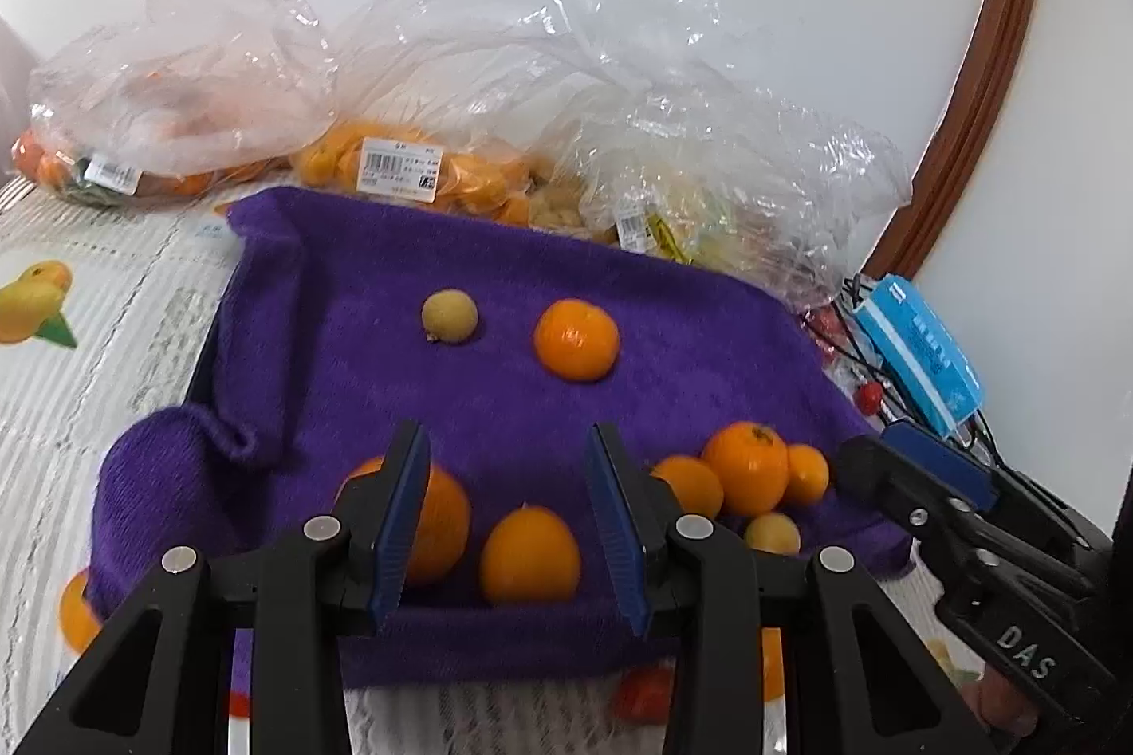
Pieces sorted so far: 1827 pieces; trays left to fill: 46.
Q: For the tan round fruit at (450,316) and the purple towel at (674,282), whose distance to the camera is larger?
A: The purple towel.
Q: Estimate the lone orange at (577,338)'s real width, not how big it looks in the image. (Unit: centimetres)
A: About 4.3 centimetres.
Q: Would you mind estimating how wide the tan round fruit at (450,316) is? (Unit: centimetres)
A: About 2.7 centimetres.
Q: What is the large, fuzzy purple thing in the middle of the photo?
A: It is a soft purple cloth with fruit lying on it.
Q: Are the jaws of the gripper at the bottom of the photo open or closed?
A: The gripper is open.
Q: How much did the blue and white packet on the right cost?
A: I can't tell its price from the photo.
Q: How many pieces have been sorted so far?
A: 1827 pieces
